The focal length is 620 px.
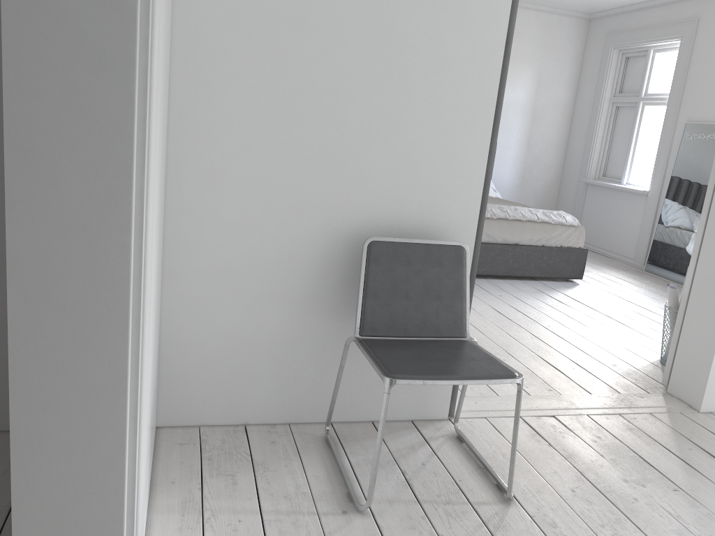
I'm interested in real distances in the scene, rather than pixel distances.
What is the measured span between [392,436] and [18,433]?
154 centimetres

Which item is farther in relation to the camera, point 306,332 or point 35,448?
point 306,332

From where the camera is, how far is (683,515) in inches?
84.2

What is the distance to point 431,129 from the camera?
7.63 feet

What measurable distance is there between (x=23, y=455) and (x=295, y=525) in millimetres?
903

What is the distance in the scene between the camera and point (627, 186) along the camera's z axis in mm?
6903

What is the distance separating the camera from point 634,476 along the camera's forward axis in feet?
7.77

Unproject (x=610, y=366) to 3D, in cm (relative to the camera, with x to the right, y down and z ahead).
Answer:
(144, 58, 353)

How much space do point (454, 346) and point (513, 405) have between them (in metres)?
0.81

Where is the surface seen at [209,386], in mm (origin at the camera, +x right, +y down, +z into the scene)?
(-561, 461, 2354)

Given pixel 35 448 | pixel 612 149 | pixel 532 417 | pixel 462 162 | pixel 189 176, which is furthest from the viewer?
pixel 612 149

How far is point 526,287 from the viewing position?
522cm

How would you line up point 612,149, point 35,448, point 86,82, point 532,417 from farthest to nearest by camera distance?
point 612,149, point 532,417, point 35,448, point 86,82

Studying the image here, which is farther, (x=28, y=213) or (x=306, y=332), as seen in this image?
(x=306, y=332)

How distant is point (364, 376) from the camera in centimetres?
251

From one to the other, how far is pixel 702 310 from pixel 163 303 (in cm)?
253

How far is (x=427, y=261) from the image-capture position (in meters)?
2.31

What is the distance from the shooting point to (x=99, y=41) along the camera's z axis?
1065 mm

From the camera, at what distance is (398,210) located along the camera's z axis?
2.37 metres

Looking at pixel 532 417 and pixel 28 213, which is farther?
pixel 532 417

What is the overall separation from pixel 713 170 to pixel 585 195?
4.76 meters

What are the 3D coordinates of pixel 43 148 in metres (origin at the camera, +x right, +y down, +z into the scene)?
(-0.55, -0.21, 1.08)

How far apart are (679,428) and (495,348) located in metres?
1.06
